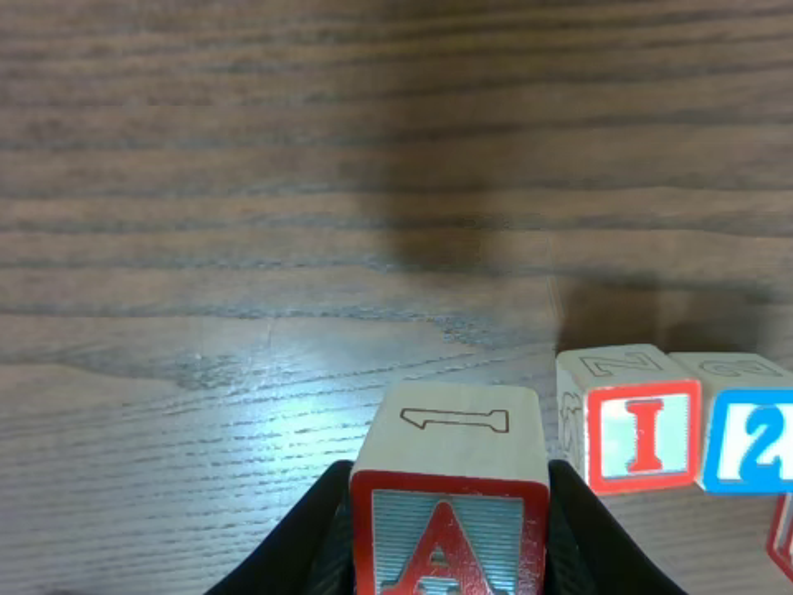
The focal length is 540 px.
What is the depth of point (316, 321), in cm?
15.6
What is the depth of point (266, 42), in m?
0.139
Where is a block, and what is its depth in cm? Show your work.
Location: (448, 471)
Endpoints: (351, 488), (547, 488)
Size in pixels = 547 - 351 = 196 px
Physical size ≈ 2.9 cm
Distance = focal length × physical size / size in pixels = 540 × 2.9 / 196 = 8.0 cm
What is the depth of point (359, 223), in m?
0.151
